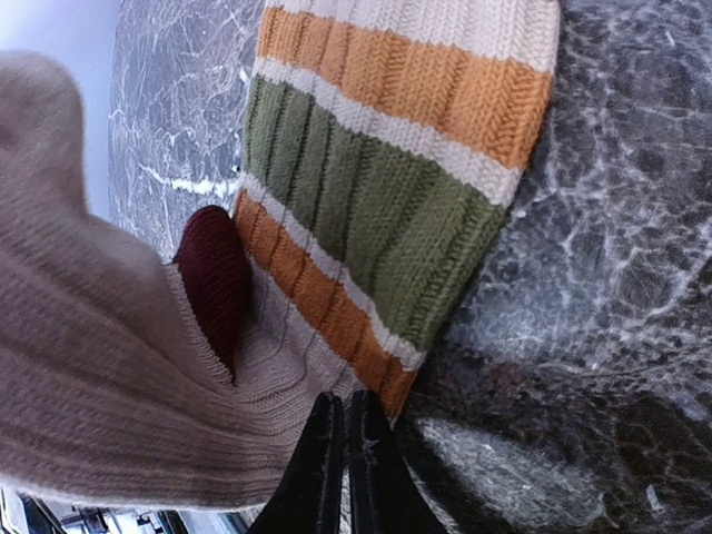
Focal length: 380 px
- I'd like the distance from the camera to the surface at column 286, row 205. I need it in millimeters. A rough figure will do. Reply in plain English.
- Looks like 98 mm.
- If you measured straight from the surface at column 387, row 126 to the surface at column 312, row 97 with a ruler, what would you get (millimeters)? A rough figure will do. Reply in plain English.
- That's roughly 26 mm.
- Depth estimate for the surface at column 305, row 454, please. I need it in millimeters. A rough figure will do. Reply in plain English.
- Approximately 55 mm.
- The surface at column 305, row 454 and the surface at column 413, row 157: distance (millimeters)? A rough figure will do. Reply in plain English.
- About 54 mm apart.
